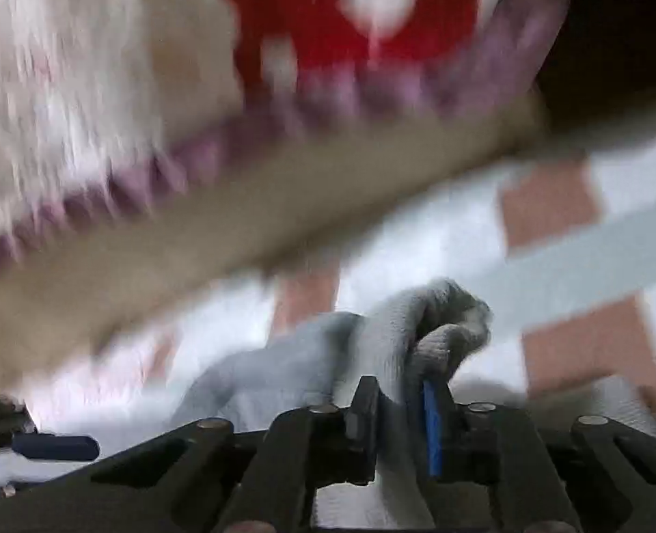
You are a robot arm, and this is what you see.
Next: the spot at pixel <64, 370> or the spot at pixel <168, 65>, which is closer to the camera?
1) the spot at pixel <168, 65>
2) the spot at pixel <64, 370>
1)
What is the direct line distance between the spot at pixel <526, 468> and the spot at pixel <350, 308>?
1) 52.1 centimetres
2) 28.3 centimetres
3) 96.0 centimetres
4) 176.9 centimetres
2)
Which of these is closer to the viewer: the spot at pixel <350, 308> or the spot at pixel <526, 468>?
1) the spot at pixel <350, 308>
2) the spot at pixel <526, 468>
2)
Which lies at a shorter distance from the camera: the spot at pixel <450, 441> or the spot at pixel <40, 331>?
1) the spot at pixel <40, 331>
2) the spot at pixel <450, 441>
2)
Please report the distance between the lens and the spot at pixel <173, 208>.
1) 45.8 centimetres
2) 107.8 centimetres
3) 70.3 centimetres
1)
Measure the straight-line distance from the spot at pixel <64, 370> to the spot at pixel <168, 65>.
1) 94.0 centimetres
2) 49.8 centimetres
3) 177.3 centimetres
4) 26.4 centimetres
2)
